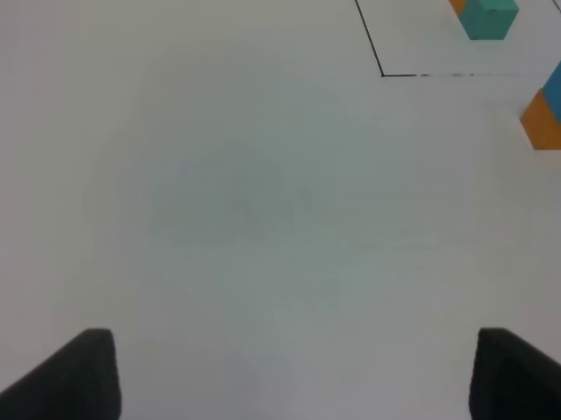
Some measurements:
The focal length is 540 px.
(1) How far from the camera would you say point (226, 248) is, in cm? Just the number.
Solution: 40.1
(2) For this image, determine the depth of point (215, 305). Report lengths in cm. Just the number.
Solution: 37.4
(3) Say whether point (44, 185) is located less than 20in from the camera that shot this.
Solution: yes
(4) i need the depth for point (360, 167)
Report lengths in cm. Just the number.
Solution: 45.9
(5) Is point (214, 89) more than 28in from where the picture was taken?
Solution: no
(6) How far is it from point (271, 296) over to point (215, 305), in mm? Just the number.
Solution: 39
